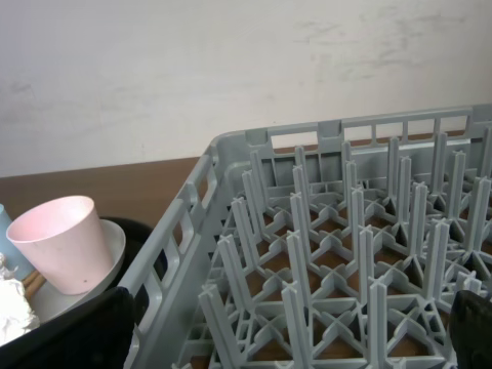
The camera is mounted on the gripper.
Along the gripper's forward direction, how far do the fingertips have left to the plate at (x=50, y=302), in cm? Roughly 18.7 centimeters.
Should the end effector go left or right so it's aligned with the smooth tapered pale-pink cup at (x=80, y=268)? Left, that's it.
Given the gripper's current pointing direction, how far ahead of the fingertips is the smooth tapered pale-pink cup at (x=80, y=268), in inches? Looks like 7.6 inches.
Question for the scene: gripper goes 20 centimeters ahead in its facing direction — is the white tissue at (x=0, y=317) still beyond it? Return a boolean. false
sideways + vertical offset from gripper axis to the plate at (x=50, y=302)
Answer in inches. The alignment correction needed for the plate at (x=50, y=302) in gripper coordinates is 9.9 inches left and 7.3 inches down.
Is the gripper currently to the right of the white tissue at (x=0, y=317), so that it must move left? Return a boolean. true
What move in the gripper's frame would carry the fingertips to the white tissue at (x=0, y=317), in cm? It's 23.5 centimeters left, 13.8 centimeters down and 12.4 centimeters forward.
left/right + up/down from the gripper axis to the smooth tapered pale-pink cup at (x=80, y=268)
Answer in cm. Go 21.2 centimeters left and 14.4 centimeters down.
